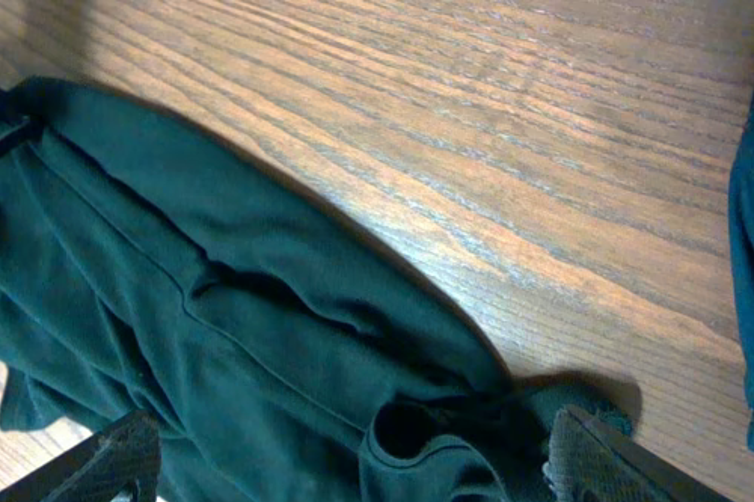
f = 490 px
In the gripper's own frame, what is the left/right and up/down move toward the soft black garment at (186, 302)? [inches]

4.0 in to the left; 2.8 in down

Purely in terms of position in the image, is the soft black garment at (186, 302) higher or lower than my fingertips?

higher

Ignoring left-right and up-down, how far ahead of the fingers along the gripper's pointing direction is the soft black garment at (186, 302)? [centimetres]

18.8 cm

